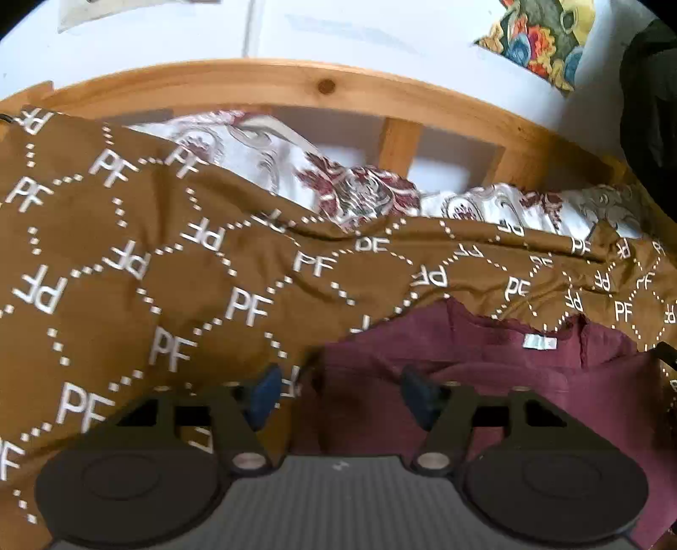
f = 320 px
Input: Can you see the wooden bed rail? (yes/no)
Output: yes
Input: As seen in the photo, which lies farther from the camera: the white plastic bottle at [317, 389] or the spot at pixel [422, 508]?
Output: I don't see the white plastic bottle anywhere in the frame.
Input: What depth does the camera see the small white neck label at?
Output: roughly 0.253 metres
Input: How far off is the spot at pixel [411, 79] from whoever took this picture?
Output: roughly 0.319 metres
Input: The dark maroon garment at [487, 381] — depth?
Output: roughly 0.228 metres
